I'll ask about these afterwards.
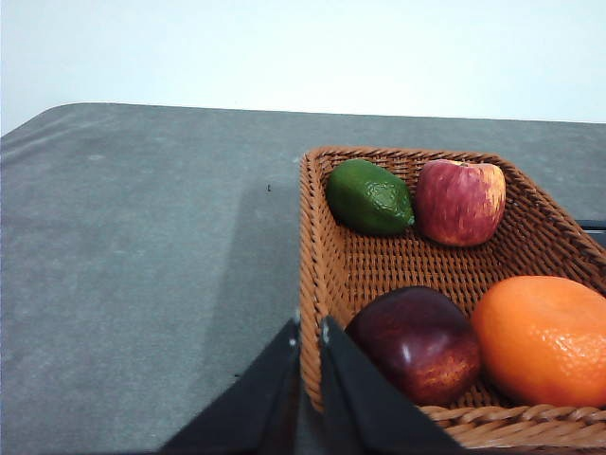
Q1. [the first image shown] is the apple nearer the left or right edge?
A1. right

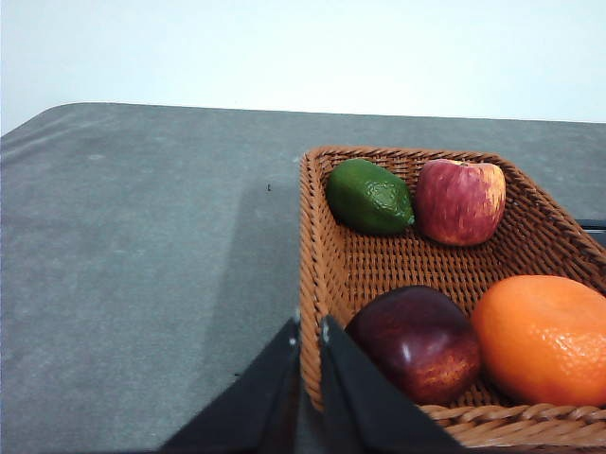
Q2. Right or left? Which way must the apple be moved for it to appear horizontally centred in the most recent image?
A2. left

